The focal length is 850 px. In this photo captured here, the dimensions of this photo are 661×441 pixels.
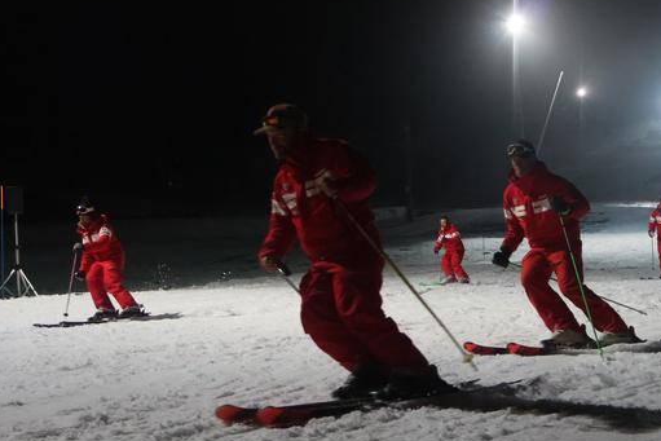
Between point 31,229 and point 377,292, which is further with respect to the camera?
point 31,229

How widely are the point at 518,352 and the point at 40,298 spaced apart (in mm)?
11412

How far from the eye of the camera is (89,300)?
15.3 m

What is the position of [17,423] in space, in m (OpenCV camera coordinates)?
(-1.88, 1.22, 5.03)

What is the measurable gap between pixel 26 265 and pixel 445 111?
59.4 m

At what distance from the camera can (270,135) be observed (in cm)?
538

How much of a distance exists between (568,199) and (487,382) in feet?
7.71

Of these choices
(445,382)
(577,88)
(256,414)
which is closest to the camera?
(256,414)

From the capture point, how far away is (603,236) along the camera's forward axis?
86.5 feet

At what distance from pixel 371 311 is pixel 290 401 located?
888mm

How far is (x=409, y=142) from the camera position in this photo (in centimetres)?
3850

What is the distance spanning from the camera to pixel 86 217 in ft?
39.0

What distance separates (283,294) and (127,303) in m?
3.91

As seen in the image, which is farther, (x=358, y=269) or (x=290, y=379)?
(x=290, y=379)

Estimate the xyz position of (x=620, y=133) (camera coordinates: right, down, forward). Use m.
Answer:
(22.39, -6.66, 66.10)

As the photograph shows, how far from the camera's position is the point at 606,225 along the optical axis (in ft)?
96.5

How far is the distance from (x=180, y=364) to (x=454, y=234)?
10538 millimetres

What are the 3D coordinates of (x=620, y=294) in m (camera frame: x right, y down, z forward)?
(4.44, 1.13, 12.97)

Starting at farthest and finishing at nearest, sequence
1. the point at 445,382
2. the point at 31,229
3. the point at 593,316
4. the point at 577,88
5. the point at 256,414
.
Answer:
1. the point at 577,88
2. the point at 31,229
3. the point at 593,316
4. the point at 445,382
5. the point at 256,414

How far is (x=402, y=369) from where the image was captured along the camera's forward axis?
5.29m

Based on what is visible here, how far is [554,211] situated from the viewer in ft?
25.0

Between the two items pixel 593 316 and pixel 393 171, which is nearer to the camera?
pixel 593 316

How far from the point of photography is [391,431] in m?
4.55
